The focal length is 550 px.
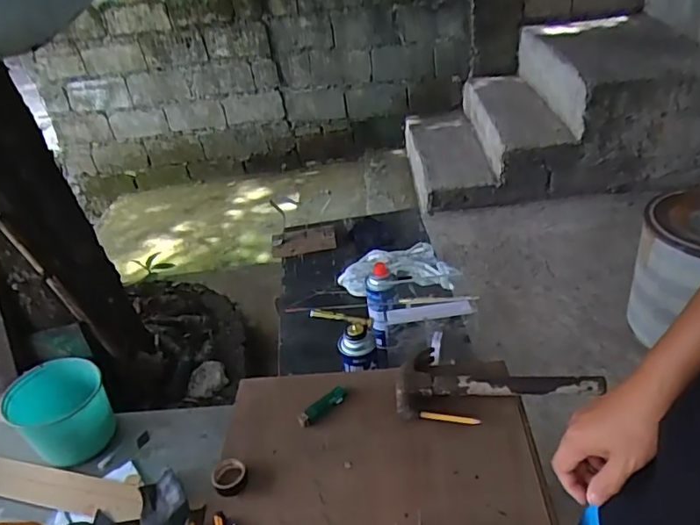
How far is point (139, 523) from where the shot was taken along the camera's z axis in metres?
0.684

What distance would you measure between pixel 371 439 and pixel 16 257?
1.163 metres

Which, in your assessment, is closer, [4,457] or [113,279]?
[4,457]

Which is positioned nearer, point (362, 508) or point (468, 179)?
point (362, 508)

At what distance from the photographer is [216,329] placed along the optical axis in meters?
1.992

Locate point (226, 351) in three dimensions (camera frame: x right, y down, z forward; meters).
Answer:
(-0.412, 0.298, 1.858)

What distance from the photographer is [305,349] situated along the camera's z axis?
119.1 centimetres

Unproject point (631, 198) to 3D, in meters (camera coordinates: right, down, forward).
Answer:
(1.357, -0.306, 2.577)

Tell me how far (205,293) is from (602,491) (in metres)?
1.806

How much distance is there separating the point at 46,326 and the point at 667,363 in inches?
60.70

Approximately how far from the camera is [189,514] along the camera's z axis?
67.9cm

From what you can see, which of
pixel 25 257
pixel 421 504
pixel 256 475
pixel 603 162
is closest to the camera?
pixel 421 504

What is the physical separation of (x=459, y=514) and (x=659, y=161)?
2462mm

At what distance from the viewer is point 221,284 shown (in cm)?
226.2

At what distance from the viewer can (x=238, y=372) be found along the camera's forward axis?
1.790 meters

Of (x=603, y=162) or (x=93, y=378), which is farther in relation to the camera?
(x=603, y=162)

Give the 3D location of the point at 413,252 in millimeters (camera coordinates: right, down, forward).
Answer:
(160, -25, 1365)

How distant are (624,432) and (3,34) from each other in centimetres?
134.2

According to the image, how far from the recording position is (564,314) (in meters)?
2.026

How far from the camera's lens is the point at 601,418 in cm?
52.1

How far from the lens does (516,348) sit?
189.9 centimetres

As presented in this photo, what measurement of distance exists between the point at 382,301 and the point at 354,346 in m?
0.181

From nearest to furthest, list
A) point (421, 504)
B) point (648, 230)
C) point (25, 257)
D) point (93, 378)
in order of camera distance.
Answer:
point (421, 504) → point (93, 378) → point (25, 257) → point (648, 230)
